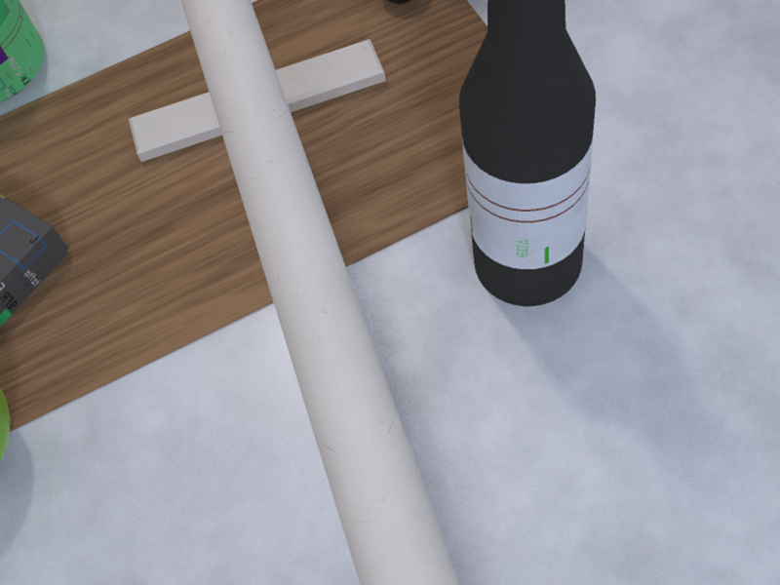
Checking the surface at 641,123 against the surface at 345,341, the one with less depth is the surface at 345,341.
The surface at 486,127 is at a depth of 44 centimeters.
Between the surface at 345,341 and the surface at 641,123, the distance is 39 centimeters.
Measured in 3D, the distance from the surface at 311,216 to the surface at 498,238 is 23 centimeters.
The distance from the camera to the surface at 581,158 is 46 centimeters.
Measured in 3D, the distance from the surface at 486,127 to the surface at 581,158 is 5 centimeters.
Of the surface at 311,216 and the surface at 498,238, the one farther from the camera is the surface at 498,238.
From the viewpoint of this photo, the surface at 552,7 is 39 centimeters away.
